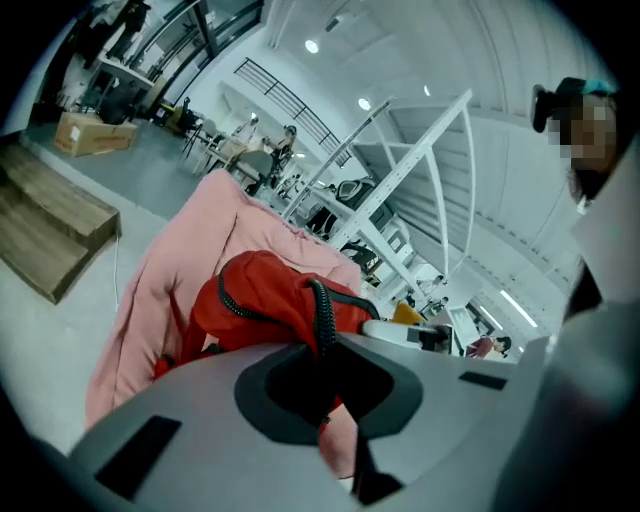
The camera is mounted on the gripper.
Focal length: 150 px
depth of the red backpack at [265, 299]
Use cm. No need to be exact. 10 cm
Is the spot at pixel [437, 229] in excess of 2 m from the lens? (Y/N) N
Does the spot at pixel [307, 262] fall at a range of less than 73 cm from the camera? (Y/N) Y
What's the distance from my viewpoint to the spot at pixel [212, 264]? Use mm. 335 mm
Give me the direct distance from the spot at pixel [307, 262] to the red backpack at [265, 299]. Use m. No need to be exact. 0.36 m
